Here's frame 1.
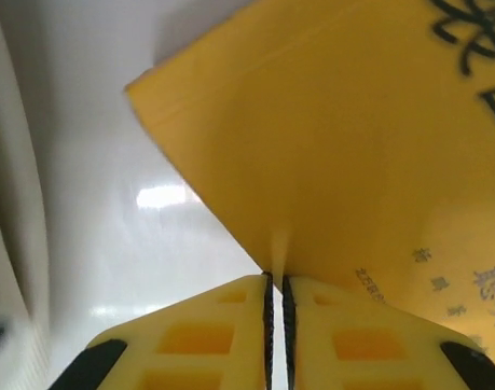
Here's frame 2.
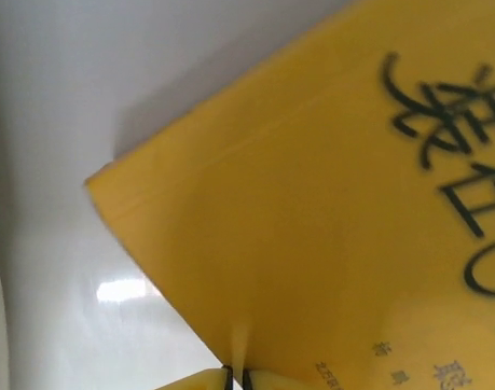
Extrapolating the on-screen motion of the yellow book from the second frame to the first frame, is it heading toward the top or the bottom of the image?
the top
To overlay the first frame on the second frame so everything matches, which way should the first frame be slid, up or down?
down
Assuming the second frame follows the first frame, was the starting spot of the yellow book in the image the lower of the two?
no
